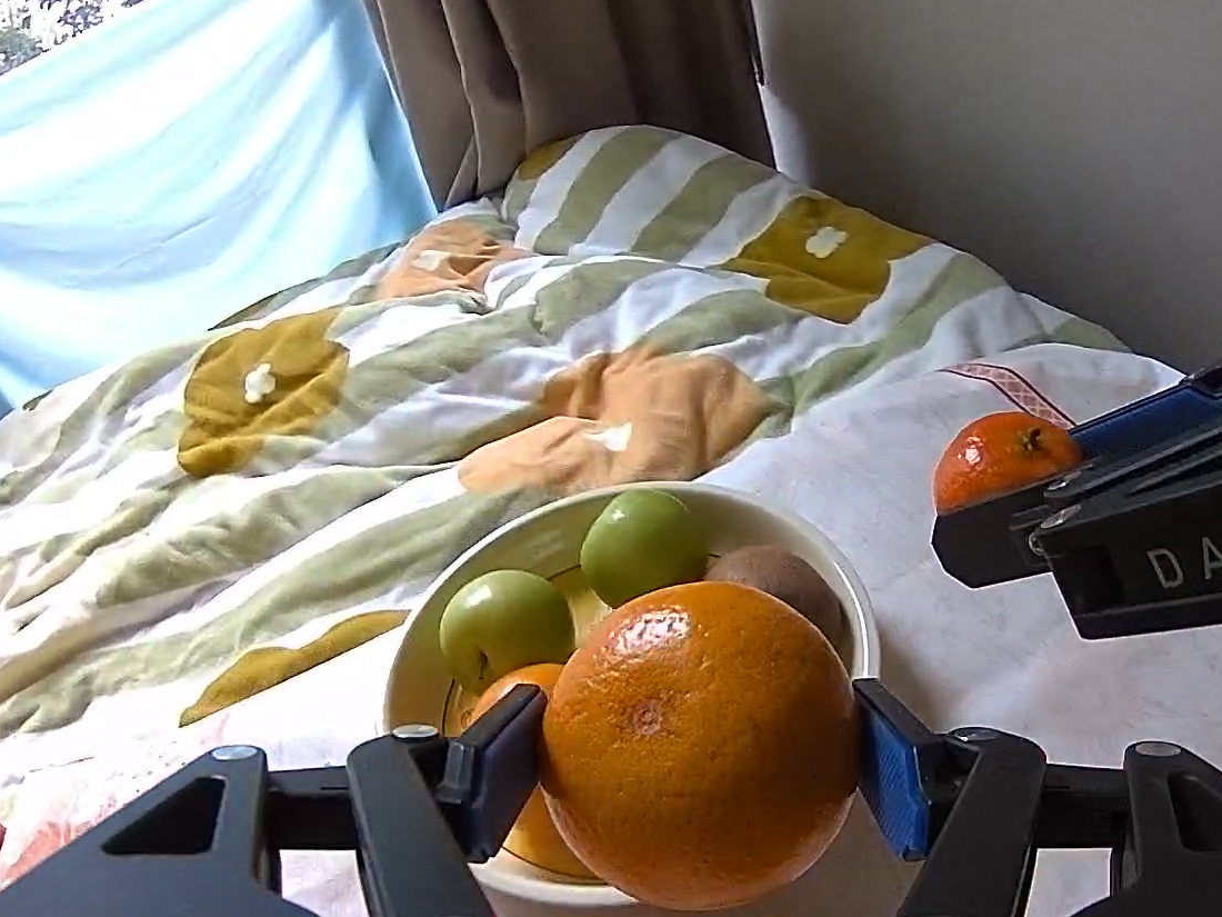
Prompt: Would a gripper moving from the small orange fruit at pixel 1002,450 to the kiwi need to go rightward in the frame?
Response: no

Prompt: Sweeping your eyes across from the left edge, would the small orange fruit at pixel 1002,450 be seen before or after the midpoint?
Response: after

